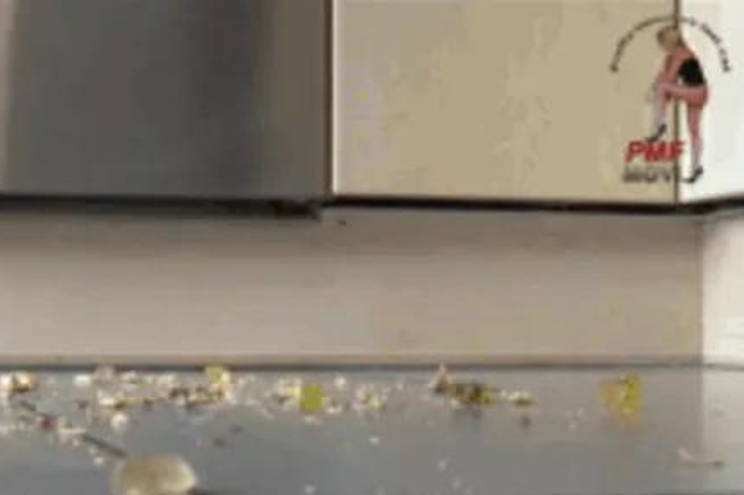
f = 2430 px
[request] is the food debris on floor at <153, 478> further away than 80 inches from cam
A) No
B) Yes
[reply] A
